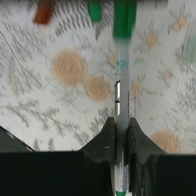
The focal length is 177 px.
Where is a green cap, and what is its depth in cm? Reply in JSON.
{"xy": [125, 19], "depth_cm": 9.2}
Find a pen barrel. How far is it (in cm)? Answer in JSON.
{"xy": [122, 81], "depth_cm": 13.1}
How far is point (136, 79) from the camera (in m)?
0.201
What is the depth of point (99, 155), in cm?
7.3
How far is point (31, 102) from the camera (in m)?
0.212
